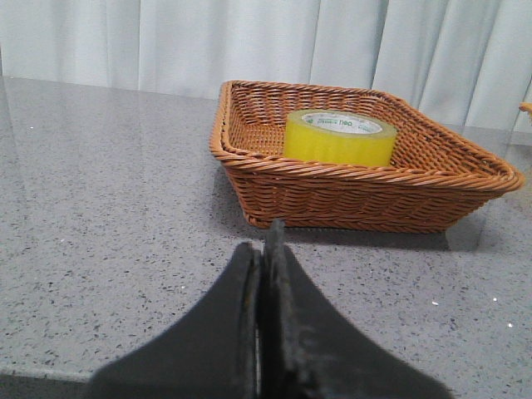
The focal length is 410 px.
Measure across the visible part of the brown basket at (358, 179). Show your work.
Physical size: about 23.7 cm
Edge pixels: (211, 152), (514, 168)
Size in the image = sqrt((514 - 211)^2 + (168 - 152)^2) = 303 px
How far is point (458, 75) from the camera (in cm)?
75.2
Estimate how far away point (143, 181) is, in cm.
39.1
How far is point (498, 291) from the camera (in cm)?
28.2
